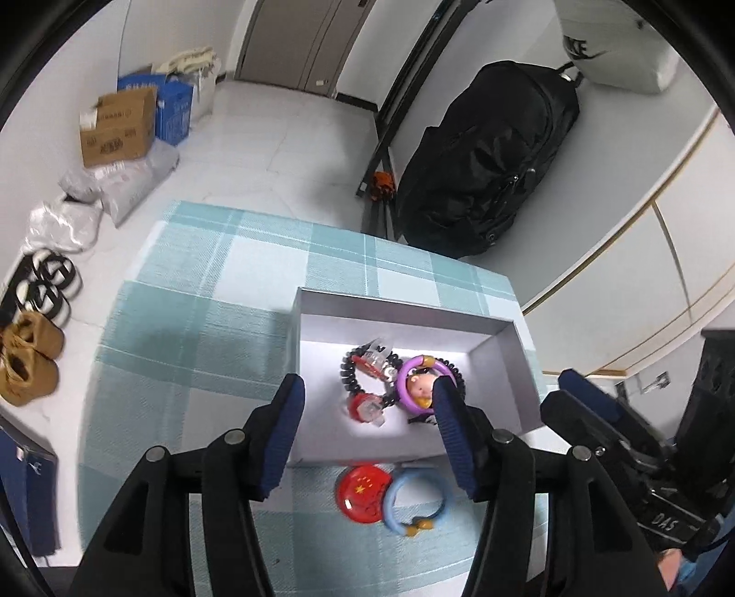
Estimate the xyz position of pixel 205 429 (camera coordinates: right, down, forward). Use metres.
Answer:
(-0.103, 0.073, 0.147)

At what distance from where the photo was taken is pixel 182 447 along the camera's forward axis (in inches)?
5.28

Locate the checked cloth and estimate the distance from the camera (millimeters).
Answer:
(207,321), 186 millimeters

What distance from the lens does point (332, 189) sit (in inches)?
42.09

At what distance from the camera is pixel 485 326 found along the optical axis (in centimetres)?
22.3

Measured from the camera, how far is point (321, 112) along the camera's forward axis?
155.2 cm

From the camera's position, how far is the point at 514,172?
0.36 m

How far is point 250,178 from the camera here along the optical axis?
924 millimetres

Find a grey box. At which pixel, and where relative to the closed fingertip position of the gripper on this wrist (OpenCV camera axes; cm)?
(404, 312), offset (2.6, -3.5, 6.3)

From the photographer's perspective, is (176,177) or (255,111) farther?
(255,111)

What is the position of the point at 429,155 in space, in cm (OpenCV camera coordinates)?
(12.4, -31.3, 49.1)

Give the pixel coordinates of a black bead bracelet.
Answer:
[348,372]

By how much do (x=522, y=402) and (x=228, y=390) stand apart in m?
0.22

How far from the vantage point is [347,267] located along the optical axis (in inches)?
10.66

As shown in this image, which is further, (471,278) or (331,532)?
(471,278)

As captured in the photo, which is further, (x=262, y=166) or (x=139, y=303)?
(x=262, y=166)

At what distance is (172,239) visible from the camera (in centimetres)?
20.5

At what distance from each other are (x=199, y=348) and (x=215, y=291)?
50mm

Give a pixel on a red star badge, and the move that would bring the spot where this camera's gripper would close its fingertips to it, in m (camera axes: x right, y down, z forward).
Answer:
(360,493), offset (-0.004, 0.082, 0.026)

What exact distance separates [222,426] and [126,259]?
749 mm

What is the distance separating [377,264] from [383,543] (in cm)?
25.2

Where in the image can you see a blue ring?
(415, 502)

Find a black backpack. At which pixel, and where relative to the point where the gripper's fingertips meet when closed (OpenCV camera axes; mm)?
(491, 175), offset (196, -253, 247)
